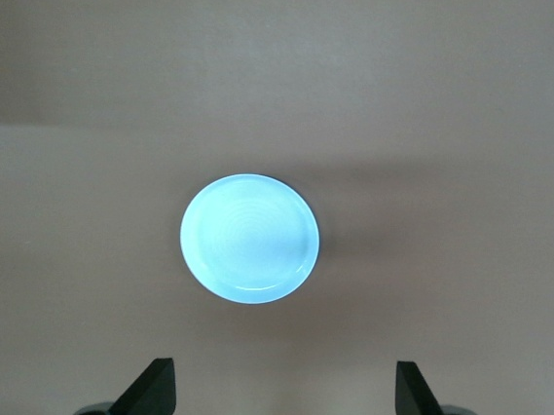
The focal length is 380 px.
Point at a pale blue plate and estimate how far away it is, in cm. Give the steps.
Pixel: (249, 239)
Endpoints: (180, 239), (318, 239)
Size in pixels = 318 − 180 = 138 px
Physical size ≈ 18.9 cm
Distance = focal length × physical size ÷ size in pixels = 380 × 18.9 ÷ 138 = 52.0 cm
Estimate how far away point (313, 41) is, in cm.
45.2
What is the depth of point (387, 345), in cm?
58.0
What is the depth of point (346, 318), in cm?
56.4
